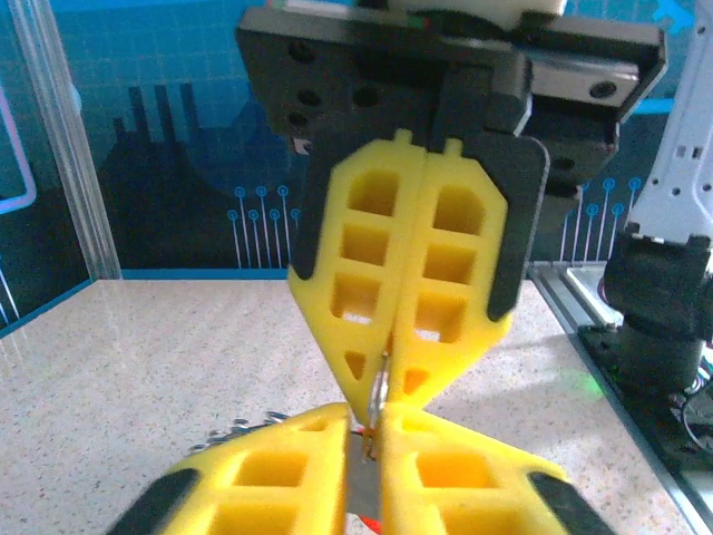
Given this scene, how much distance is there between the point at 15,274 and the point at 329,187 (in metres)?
0.721

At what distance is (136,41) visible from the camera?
2.109 ft

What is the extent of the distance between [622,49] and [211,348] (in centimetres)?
49.1

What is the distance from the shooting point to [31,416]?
16.13 inches

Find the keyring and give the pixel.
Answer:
(380, 392)

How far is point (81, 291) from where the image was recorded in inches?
26.96

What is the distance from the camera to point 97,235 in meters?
0.748

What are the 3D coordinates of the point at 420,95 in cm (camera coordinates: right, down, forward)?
(1.5, -4.0, 10.1)

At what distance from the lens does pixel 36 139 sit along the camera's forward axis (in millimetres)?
657

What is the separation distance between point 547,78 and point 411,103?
0.035 meters

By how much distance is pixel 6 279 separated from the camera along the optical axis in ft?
2.005

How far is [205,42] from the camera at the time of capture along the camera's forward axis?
632 mm

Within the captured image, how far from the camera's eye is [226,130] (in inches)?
26.68

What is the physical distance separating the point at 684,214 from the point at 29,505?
53.7 centimetres

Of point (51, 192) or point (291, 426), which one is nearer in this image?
point (291, 426)

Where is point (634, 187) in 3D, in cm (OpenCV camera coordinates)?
(40.9, -11.6, 63.1)

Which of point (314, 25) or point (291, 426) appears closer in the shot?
point (291, 426)

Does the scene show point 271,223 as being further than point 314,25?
Yes
